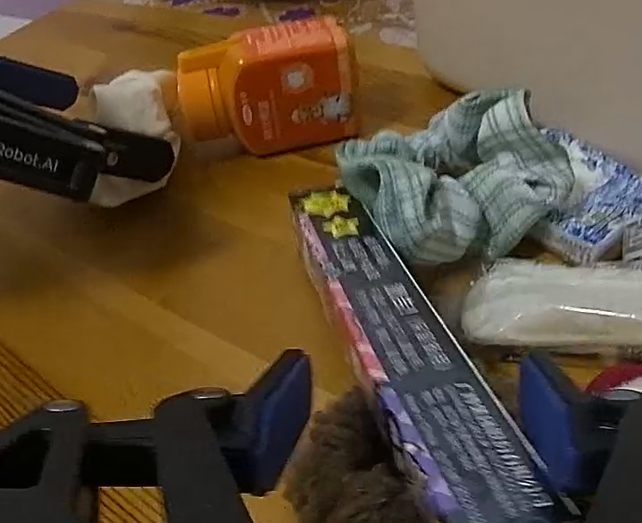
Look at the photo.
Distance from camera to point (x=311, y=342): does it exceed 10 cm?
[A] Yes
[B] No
[A] Yes
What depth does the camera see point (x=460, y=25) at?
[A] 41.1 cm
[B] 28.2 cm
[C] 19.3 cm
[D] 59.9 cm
[B] 28.2 cm
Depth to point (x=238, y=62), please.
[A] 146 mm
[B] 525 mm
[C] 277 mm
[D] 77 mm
[C] 277 mm
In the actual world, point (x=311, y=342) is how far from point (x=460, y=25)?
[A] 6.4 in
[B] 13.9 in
[A] 6.4 in
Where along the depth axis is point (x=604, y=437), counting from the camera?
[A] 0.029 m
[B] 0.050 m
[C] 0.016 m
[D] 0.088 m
[D] 0.088 m
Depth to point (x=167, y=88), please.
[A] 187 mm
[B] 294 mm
[B] 294 mm
